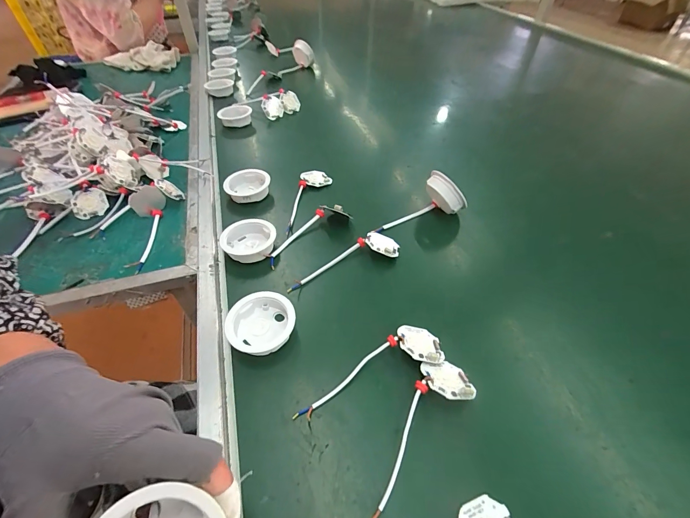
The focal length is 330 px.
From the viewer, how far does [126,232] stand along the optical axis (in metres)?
0.506

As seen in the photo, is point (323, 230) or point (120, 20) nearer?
point (323, 230)

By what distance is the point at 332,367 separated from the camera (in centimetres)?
38.8

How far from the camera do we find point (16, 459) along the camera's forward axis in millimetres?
168

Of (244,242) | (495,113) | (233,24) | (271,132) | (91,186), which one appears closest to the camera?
(244,242)

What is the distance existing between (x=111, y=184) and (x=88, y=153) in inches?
3.72

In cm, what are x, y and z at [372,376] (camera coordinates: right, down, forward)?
(2.8, 11.9, 33.3)

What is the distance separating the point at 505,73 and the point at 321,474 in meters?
1.286

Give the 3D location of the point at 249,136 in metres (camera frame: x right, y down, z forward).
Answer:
(-0.205, -0.262, 0.708)

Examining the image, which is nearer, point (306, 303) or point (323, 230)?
point (306, 303)

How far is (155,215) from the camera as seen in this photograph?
520 millimetres

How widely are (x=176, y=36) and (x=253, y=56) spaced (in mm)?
373

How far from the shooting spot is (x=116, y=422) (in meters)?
0.181

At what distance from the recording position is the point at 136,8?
1.104 m

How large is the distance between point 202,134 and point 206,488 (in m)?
0.688

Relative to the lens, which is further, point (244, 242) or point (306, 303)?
point (244, 242)

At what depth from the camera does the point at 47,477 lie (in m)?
0.166

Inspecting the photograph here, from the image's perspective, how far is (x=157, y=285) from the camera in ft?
1.429

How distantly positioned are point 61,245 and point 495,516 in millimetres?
615

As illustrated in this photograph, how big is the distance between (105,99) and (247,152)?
0.383m

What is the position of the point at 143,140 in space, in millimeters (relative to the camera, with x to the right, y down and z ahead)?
(-393, -232, 643)

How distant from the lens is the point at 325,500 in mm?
263

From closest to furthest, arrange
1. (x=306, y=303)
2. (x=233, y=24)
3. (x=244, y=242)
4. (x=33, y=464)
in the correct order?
(x=33, y=464) → (x=306, y=303) → (x=244, y=242) → (x=233, y=24)
